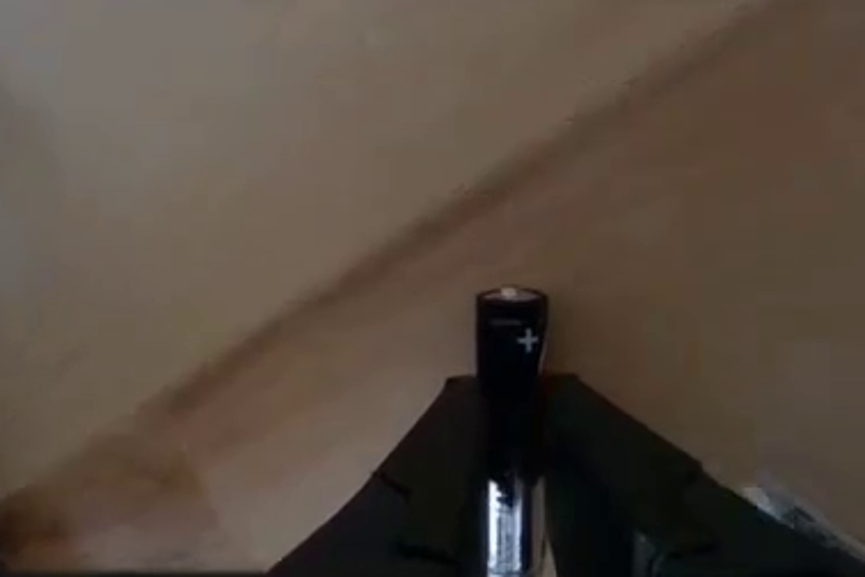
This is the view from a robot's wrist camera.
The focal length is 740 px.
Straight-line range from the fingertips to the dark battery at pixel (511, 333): 13 mm.
